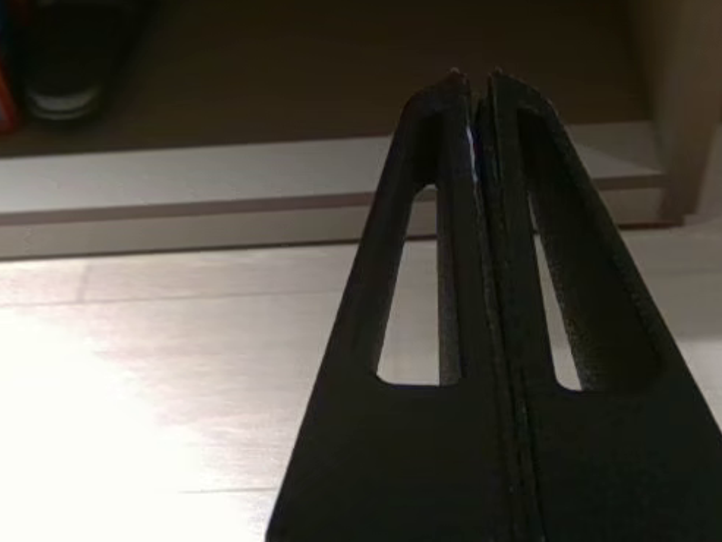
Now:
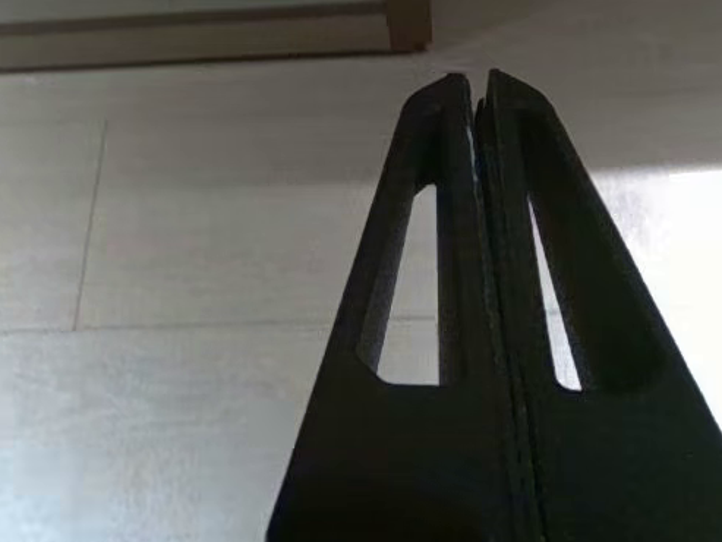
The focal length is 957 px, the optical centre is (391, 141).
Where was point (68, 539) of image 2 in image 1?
out of view
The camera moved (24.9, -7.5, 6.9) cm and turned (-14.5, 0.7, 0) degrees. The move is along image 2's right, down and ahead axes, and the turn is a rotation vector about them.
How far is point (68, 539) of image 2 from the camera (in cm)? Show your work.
Match in image 1: out of view, so can't triangulate
Depth by eye ≈ 68.5 cm
